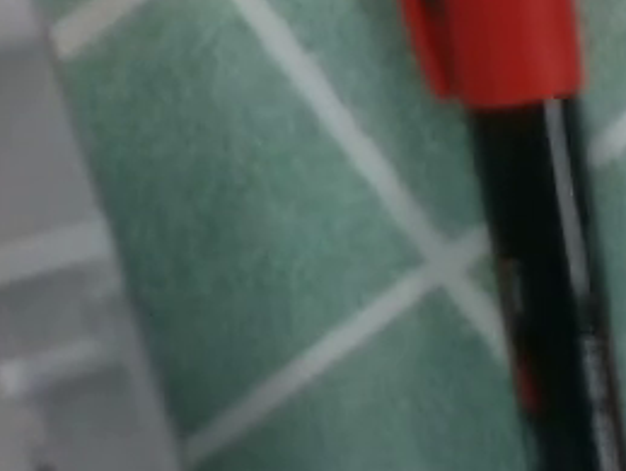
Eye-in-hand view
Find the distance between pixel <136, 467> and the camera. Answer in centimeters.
12.7 centimeters
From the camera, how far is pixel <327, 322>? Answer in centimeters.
14.4 centimeters
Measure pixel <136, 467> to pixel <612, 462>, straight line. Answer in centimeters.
4.6 centimeters
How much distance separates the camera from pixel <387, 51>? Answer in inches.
5.5 inches
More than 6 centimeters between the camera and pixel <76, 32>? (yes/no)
yes
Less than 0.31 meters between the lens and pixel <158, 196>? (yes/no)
yes
